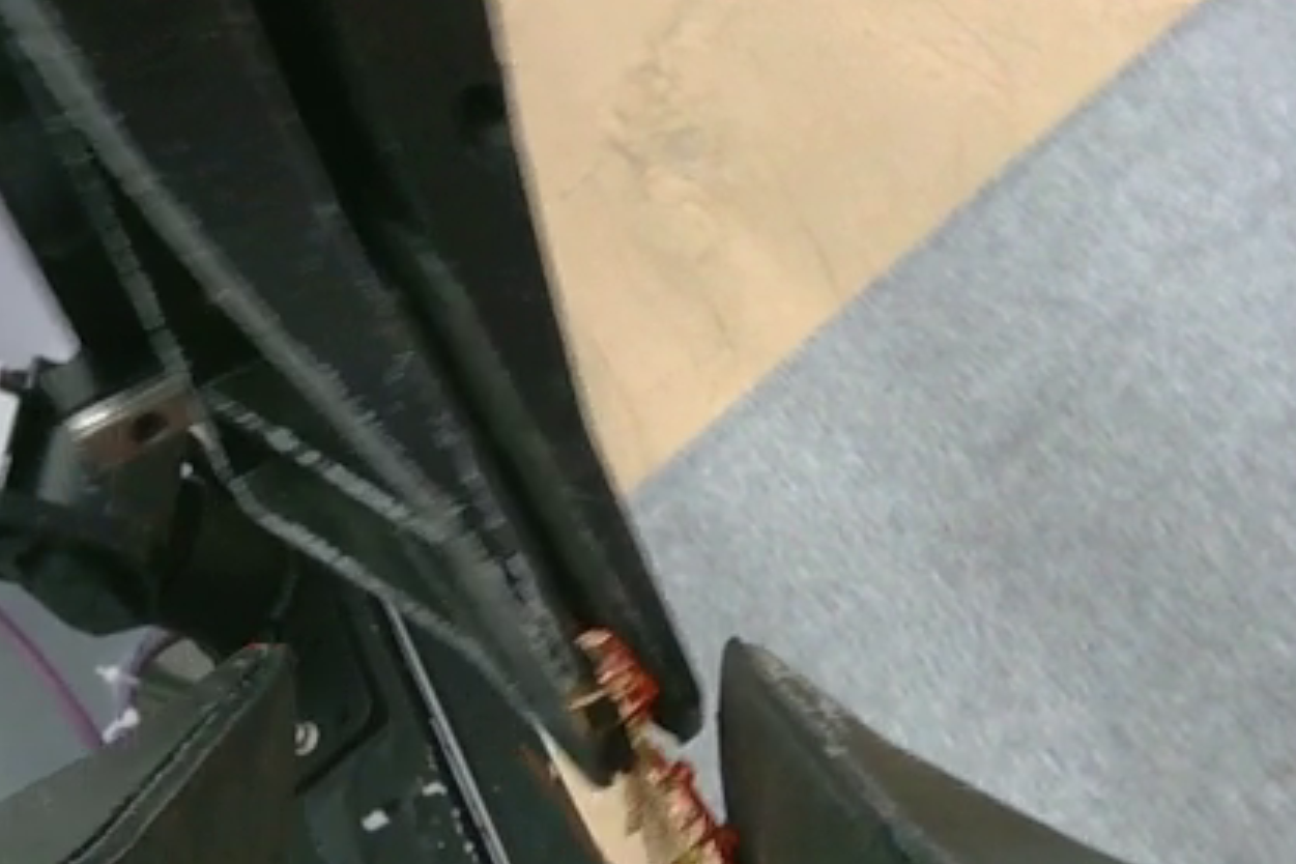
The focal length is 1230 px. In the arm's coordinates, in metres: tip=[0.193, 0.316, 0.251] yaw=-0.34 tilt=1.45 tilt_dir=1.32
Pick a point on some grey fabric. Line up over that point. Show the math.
Grey fabric: at (1107, 508)
Spot straight below the gripper: (515, 672)
Offset right in the picture: about 0.043 m
Offset up in the picture: about 0.119 m
Picture right, in the arm's axes = (cos(yaw), sin(yaw)) = (cos(-0.34), sin(-0.34)) = (0.943, -0.333)
Picture up, in the arm's axes = (-sin(yaw), cos(yaw)) = (0.333, 0.943)
Move = offset right * picture right + offset up * picture up = 0.043 * (0.943, -0.333) + 0.119 * (0.333, 0.943) = (0.080, 0.098) m
New position = tip + move = (0.193, 0.316) + (0.080, 0.098) = (0.273, 0.414) m
Distance to move = sqrt(0.080^2 + 0.098^2) = 0.127 m
Lined up already (within 0.02 m)? 0.127 >= 0.02, so no
